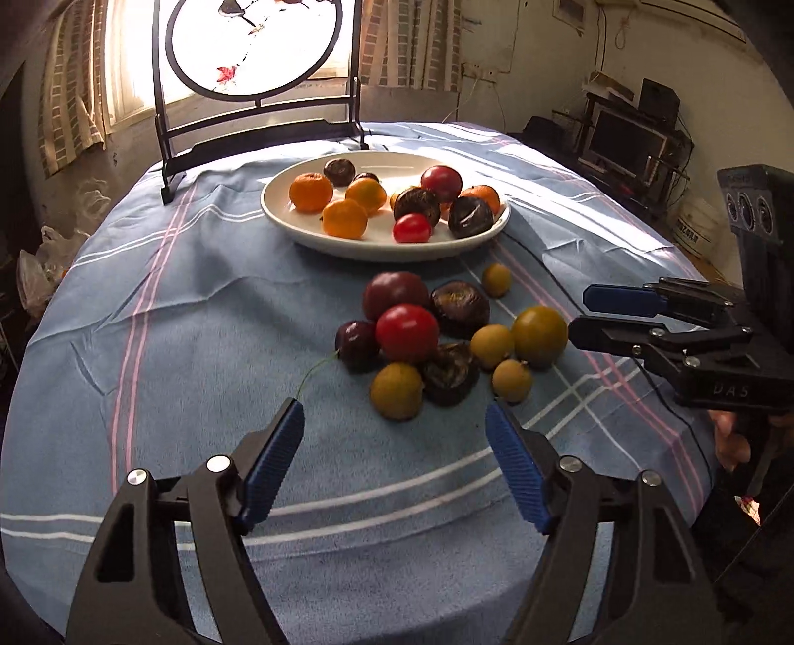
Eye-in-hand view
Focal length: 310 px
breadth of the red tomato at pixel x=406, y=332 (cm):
3.2
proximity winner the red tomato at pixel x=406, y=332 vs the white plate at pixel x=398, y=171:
red tomato
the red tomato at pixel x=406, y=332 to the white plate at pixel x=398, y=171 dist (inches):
12.0
